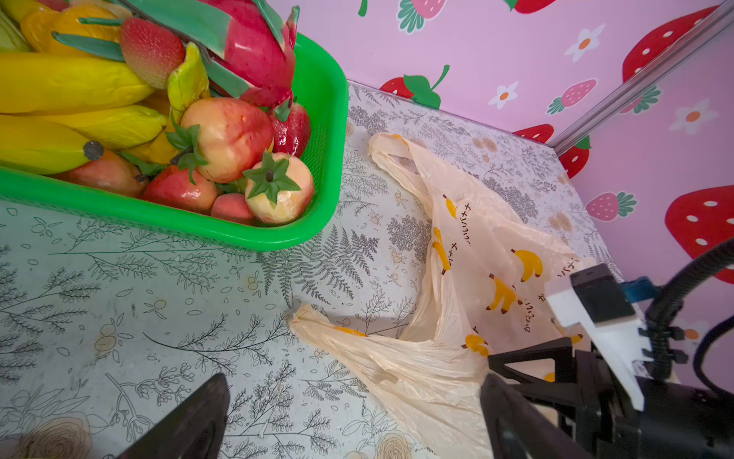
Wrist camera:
[INFO] claw alignment to the green basket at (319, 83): left 4.1 cm; up 10.9 cm
[INFO] claw alignment to the apple at (172, 190): left 15.1 cm; up 2.7 cm
[INFO] claw alignment to the red strawberry at (154, 53): left 13.8 cm; up 11.7 cm
[INFO] depth reading for the apple at (172, 190): 21.4 cm
